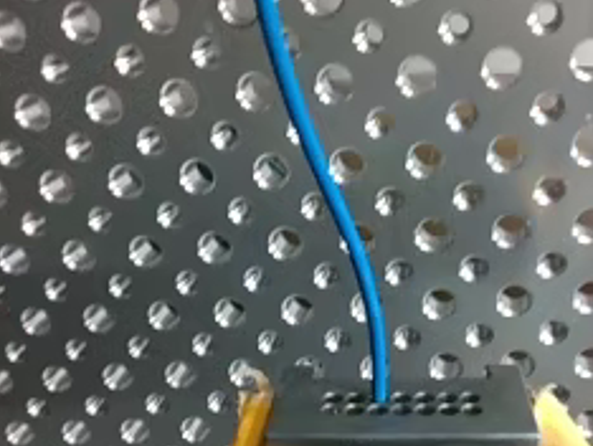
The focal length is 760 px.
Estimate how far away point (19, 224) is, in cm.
21.3
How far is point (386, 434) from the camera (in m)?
0.111
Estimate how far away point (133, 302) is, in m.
0.220
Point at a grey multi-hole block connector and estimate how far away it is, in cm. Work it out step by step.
Pixel: (439, 442)
Opposite edges: (266, 435), (538, 431)
Size in pixels = √((538 - 266)² + (435 - 431)²) = 272 px
Real size ≈ 4.0 cm
Depth = focal length · real size / size in pixels = 760 · 4.0 / 272 = 11.2 cm
